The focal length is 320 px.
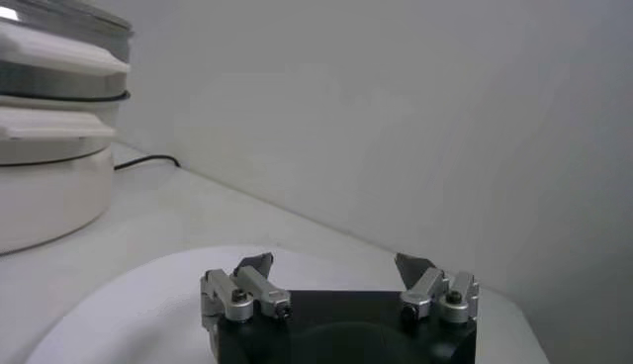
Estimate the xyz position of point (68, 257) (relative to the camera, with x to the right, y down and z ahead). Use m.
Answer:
(-0.249, 0.073, 0.318)

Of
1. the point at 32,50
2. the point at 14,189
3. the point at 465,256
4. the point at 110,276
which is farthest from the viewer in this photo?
the point at 465,256

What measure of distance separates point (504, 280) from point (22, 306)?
0.58 metres

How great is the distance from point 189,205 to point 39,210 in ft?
0.69

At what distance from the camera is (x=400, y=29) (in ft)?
1.53

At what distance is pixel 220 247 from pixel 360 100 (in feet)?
1.00

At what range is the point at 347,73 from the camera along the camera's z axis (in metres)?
0.50

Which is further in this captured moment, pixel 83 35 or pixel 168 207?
pixel 168 207

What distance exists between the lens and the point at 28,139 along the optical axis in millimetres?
266

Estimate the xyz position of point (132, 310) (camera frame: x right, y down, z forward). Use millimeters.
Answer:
(-149, 100, 255)

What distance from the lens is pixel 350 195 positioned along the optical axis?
0.54m

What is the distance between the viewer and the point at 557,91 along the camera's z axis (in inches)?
16.69

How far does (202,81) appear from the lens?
589mm

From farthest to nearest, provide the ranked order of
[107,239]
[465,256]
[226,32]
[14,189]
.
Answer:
[226,32]
[465,256]
[107,239]
[14,189]

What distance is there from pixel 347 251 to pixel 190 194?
274 mm

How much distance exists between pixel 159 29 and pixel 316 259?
52.2 cm

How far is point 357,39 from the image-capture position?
489mm

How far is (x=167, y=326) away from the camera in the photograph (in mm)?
260

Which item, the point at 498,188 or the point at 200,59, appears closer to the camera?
the point at 498,188

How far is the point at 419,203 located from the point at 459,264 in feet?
0.38

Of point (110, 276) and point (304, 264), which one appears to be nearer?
point (110, 276)

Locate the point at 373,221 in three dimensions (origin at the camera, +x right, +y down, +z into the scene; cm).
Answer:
(8.8, 6.3, 54.0)

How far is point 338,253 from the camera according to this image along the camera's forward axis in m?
0.48
